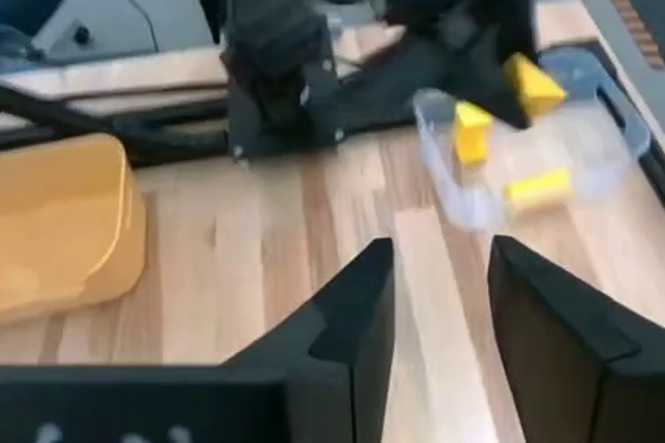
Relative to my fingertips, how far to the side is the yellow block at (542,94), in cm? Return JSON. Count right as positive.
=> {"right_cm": 7}
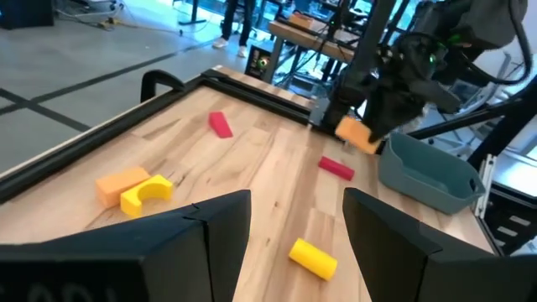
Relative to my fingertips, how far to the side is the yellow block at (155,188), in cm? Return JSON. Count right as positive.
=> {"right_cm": -17}
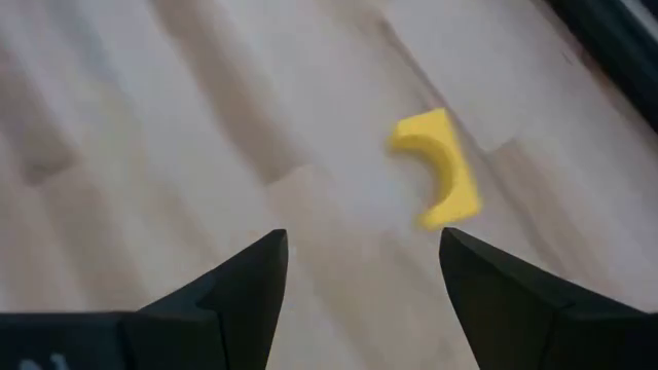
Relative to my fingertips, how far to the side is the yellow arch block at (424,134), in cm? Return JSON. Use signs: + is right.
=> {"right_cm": 4}
